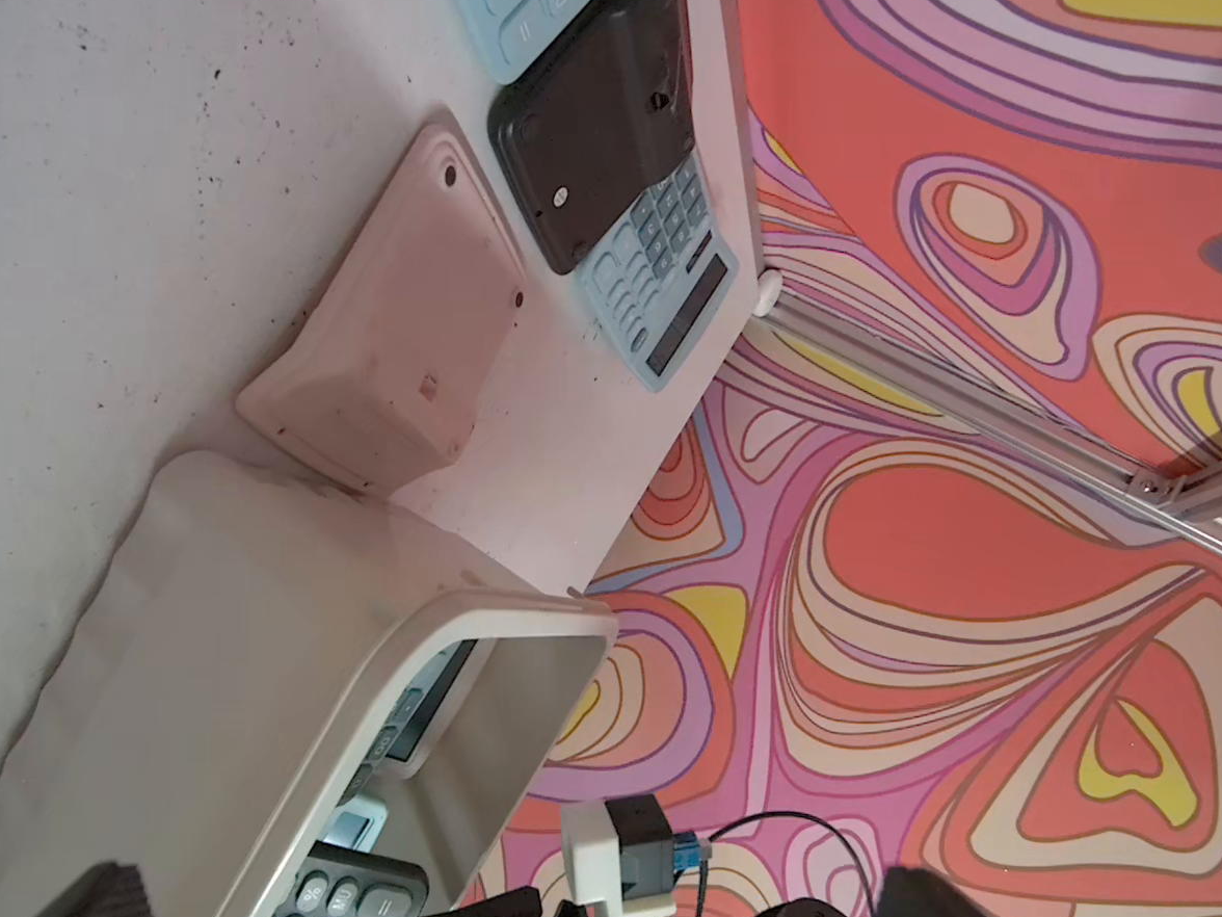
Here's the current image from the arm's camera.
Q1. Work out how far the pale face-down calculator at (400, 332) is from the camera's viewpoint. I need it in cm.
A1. 30.0 cm

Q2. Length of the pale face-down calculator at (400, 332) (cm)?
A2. 14.7 cm

